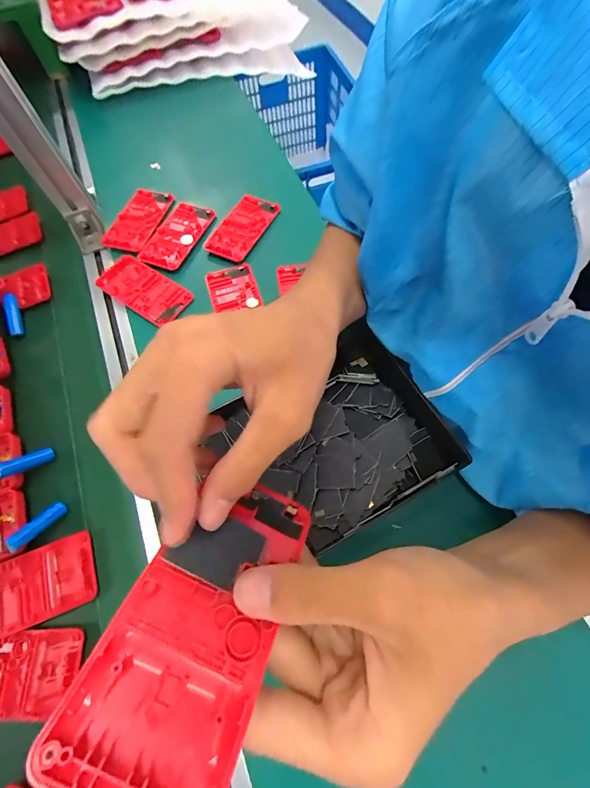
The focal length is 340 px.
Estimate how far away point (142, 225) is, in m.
0.488
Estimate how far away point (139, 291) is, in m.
0.440
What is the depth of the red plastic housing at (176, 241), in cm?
47.8
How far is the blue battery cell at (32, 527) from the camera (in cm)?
32.4
